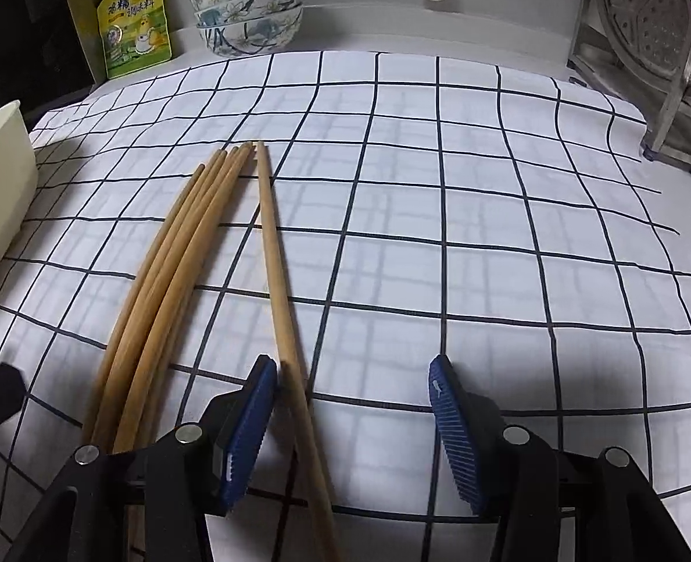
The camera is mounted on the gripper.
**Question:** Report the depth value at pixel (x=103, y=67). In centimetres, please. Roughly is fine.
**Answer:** 38

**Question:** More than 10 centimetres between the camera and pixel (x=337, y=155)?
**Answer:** yes

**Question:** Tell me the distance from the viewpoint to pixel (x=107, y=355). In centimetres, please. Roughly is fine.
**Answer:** 13

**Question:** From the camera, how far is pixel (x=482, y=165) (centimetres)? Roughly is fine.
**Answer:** 19

